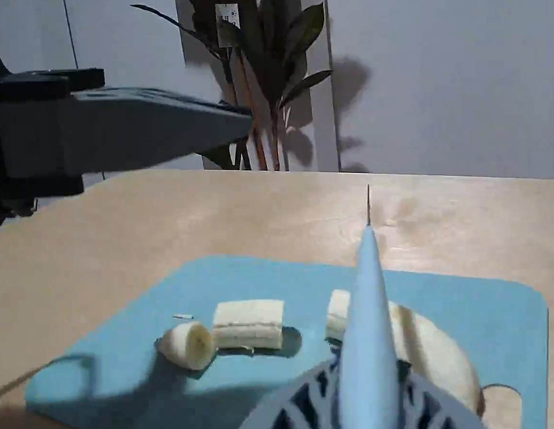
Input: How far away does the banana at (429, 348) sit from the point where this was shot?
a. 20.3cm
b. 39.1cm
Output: a
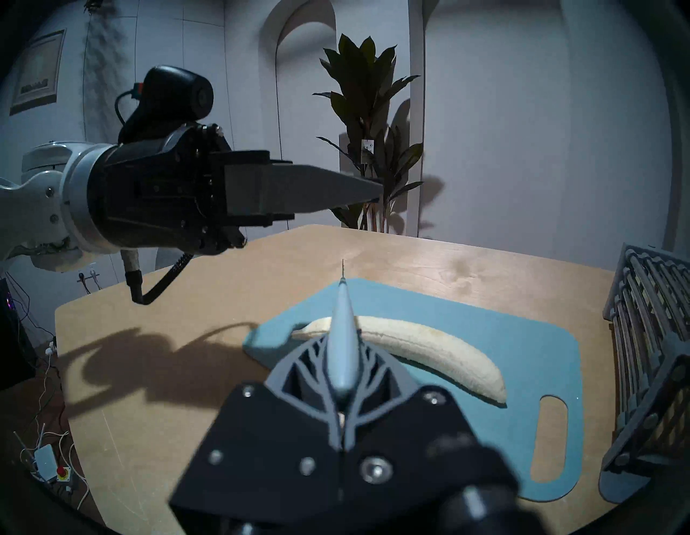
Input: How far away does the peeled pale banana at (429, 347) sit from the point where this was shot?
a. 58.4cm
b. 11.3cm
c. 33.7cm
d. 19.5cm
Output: d
